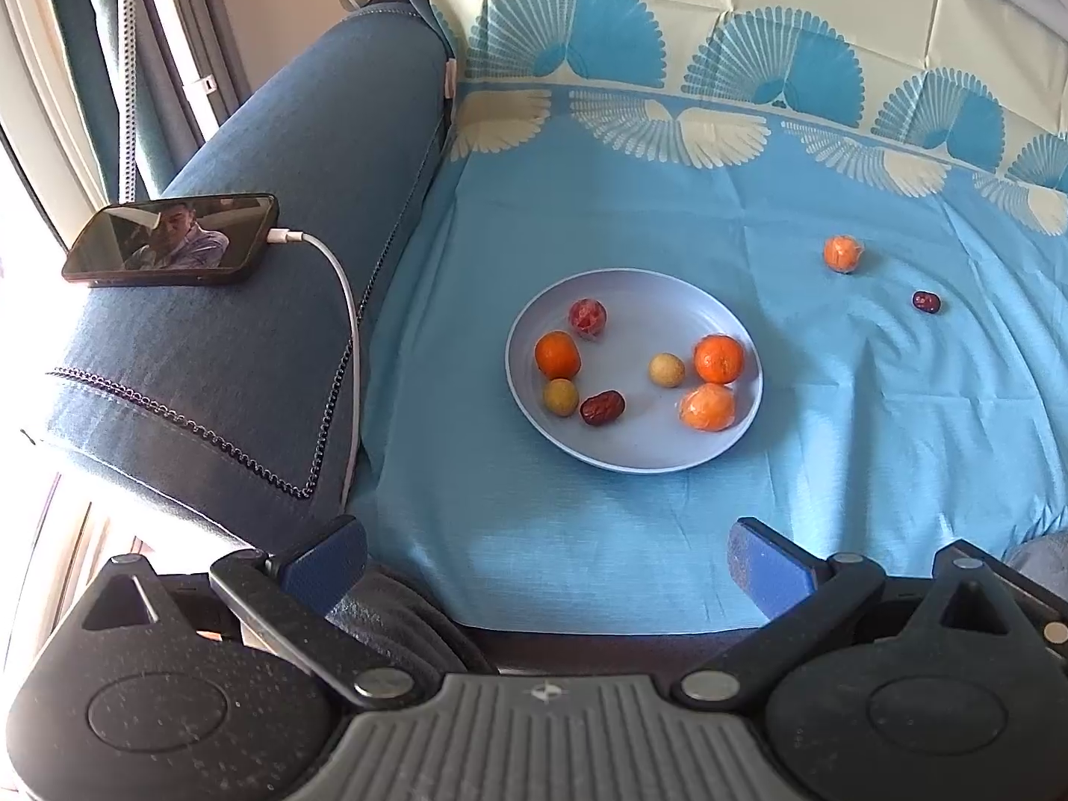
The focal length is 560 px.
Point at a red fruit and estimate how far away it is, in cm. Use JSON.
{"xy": [585, 314], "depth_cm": 43.2}
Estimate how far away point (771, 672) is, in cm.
6.2
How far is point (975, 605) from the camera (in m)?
0.072
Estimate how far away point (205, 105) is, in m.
0.625
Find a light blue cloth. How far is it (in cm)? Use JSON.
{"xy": [904, 432], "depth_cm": 39.0}
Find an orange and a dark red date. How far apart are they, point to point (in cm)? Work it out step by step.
Orange: pixel (556, 355), depth: about 40.1 cm
Dark red date: pixel (602, 409), depth: about 38.7 cm
Difference in the image plane: about 5.0 cm
Depth difference = 40.1 - 38.7 = 1.4 cm
Total distance = sqrt(difference in the image plane^2 + depth difference^2) = sqrt(5.0^2 + 1.4^2) = 5.2 cm
